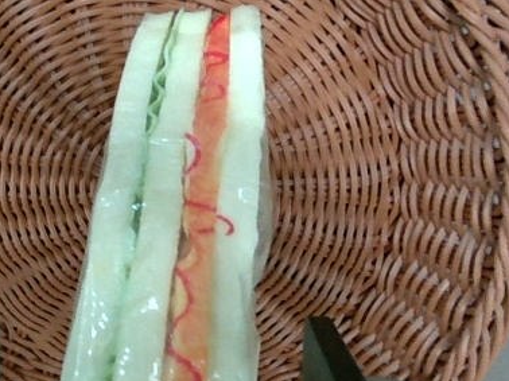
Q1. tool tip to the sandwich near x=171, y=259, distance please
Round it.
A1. 1 inch

